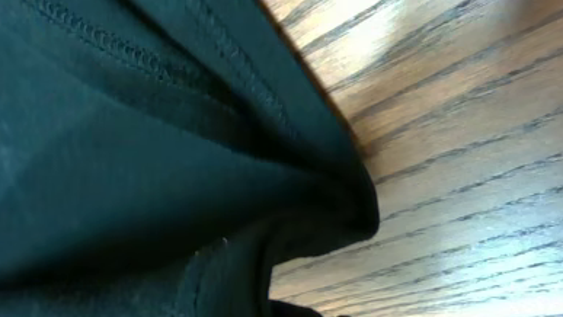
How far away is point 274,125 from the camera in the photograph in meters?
0.128

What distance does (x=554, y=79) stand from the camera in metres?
0.098

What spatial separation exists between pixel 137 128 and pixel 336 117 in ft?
0.199

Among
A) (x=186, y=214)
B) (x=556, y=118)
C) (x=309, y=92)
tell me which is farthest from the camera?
(x=186, y=214)

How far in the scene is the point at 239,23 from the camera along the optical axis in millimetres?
122

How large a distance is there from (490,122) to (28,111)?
0.461ft

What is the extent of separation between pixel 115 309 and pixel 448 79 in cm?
13.7

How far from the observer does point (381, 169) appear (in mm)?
126

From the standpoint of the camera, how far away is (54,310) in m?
0.184

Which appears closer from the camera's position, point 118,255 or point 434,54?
point 434,54

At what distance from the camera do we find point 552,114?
0.101 meters

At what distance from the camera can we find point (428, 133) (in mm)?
116

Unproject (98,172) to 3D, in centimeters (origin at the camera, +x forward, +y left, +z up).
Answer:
(15.9, 5.9, -0.5)

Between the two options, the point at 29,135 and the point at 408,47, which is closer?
the point at 408,47

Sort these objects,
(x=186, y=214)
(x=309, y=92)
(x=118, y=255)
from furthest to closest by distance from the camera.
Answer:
(x=118, y=255) > (x=186, y=214) > (x=309, y=92)

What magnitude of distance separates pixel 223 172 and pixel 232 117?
0.68 inches

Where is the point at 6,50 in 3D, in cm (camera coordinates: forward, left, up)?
(15.1, 8.4, 3.3)

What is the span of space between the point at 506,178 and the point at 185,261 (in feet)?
0.339

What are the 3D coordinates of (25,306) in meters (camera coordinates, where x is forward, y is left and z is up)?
(0.195, 0.101, -0.059)

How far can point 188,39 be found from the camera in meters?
0.127

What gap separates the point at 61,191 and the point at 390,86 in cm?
12.0

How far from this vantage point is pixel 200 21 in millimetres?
124

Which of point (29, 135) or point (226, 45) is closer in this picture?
point (226, 45)
